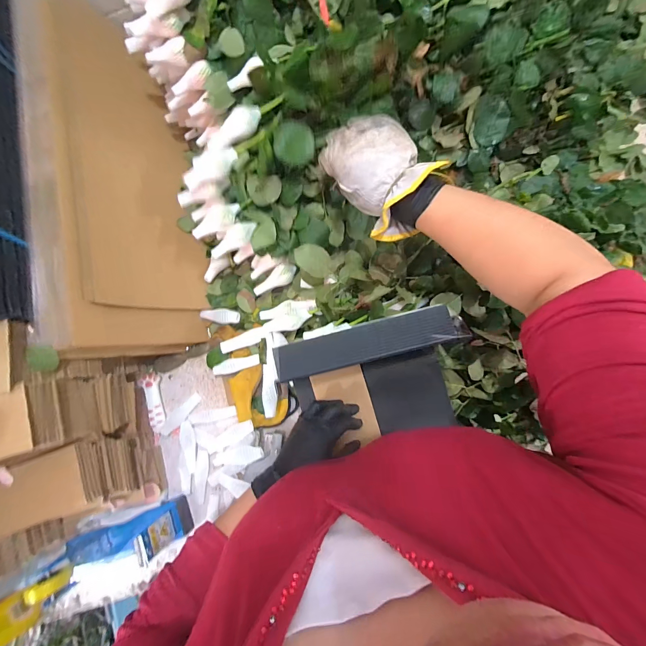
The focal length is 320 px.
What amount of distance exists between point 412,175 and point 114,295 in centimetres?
44.9

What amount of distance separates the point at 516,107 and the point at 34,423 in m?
0.789

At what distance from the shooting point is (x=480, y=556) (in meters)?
0.182

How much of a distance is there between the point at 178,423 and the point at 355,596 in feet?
1.539

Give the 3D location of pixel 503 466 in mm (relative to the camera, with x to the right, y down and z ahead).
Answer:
(129, 102, 228)

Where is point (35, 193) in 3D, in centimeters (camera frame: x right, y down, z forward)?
(-39.7, -17.9, 44.2)

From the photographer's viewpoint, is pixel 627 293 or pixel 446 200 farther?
pixel 446 200

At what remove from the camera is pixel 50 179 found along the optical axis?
0.453 meters

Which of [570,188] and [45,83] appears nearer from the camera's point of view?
[45,83]

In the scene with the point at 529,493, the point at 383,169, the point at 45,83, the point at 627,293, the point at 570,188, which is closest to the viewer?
the point at 529,493

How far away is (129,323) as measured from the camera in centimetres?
50.7

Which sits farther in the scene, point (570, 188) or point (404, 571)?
point (570, 188)

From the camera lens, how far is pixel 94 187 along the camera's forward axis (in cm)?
48.7

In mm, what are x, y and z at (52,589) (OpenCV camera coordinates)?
(-379, 373, 447)

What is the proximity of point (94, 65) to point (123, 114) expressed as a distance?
0.087 metres

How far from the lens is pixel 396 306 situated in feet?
1.591

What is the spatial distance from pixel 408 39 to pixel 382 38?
0.137 feet

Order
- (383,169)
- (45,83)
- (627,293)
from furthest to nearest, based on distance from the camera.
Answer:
(45,83)
(383,169)
(627,293)

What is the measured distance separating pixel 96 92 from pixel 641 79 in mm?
905

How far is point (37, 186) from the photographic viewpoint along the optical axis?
44.4 centimetres

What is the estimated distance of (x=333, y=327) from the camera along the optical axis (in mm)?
474

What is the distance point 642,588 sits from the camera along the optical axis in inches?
5.44

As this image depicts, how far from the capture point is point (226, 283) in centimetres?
60.5
